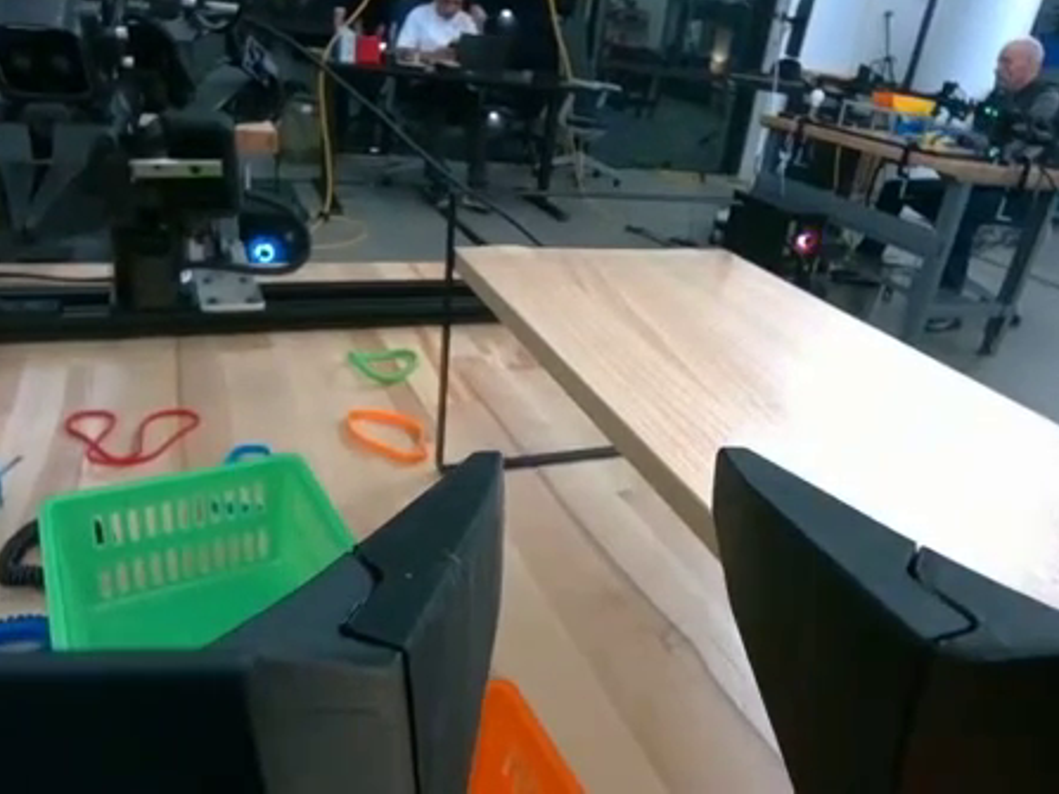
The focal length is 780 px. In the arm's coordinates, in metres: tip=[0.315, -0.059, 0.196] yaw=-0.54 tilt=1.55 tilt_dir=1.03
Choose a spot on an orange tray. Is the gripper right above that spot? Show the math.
Orange tray: at (517, 750)
Where the gripper would land: below the picture
Offset right in the picture ≈ -0.007 m
Offset up in the picture ≈ 0.097 m
Picture right, in the arm's axes = (cos(yaw), sin(yaw)) = (cos(-0.54), sin(-0.54)) = (0.858, -0.514)
Picture up, in the arm's axes = (-sin(yaw), cos(yaw)) = (0.514, 0.858)
Move = offset right × picture right + offset up × picture up = -0.007 × (0.858, -0.514) + 0.097 × (0.514, 0.858) = (0.044, 0.087) m
Goal = tip + move = (0.315, -0.059) + (0.044, 0.087) = (0.359, 0.028) m
Distance to move = √(0.044² + 0.087²) = 0.097 m
Lined up (within 0.02 m)? 0.097 ≥ 0.02, so no
